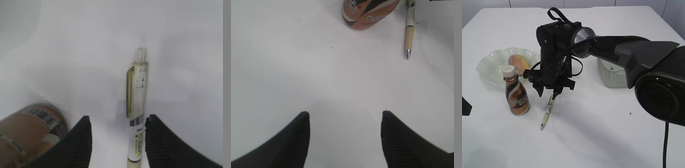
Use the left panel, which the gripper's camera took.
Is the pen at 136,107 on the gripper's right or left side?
Right
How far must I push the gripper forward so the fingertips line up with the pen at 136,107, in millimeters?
23 mm
